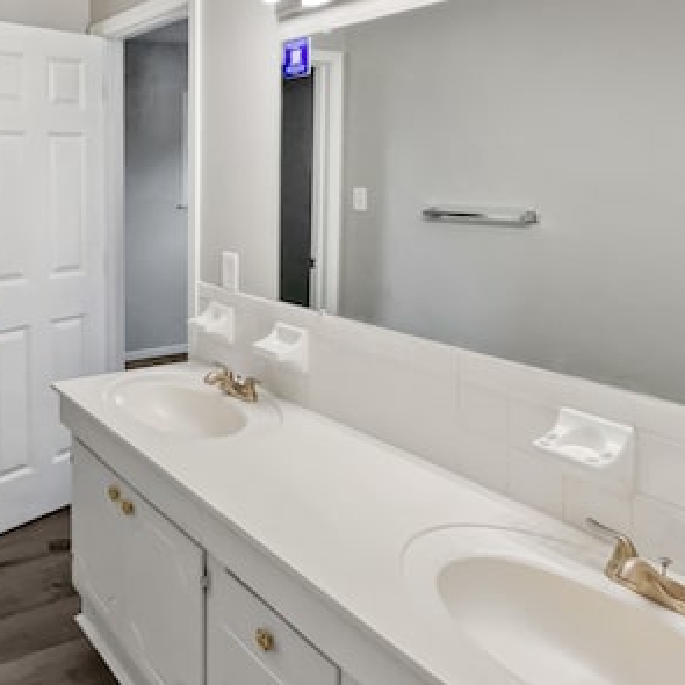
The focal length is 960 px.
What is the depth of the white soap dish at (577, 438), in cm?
159.4
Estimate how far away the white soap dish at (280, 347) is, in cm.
254.3
